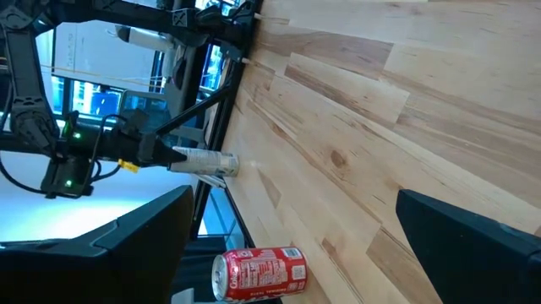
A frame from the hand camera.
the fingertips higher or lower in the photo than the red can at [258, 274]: Higher.
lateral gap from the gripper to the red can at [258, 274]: 3.2cm to the left.
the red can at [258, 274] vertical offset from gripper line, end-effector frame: 21.2cm down.
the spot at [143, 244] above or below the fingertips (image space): Below.
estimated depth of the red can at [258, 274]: 34.7cm.
